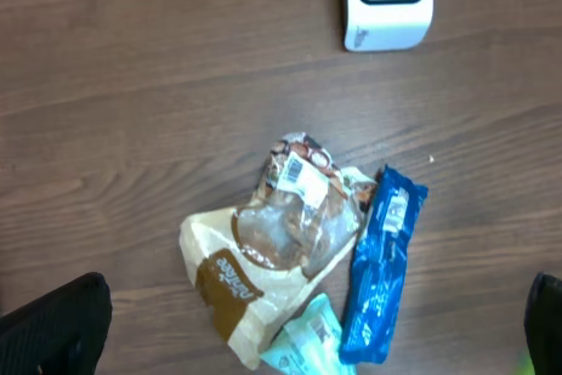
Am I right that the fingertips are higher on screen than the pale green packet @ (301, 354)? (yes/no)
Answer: Yes
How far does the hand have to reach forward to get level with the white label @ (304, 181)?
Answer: 27.2 centimetres
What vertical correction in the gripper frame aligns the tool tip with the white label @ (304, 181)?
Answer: 12.1 centimetres down
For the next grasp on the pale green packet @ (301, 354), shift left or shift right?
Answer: Left
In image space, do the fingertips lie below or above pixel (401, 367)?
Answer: Above
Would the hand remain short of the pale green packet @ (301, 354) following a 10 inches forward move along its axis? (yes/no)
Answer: No
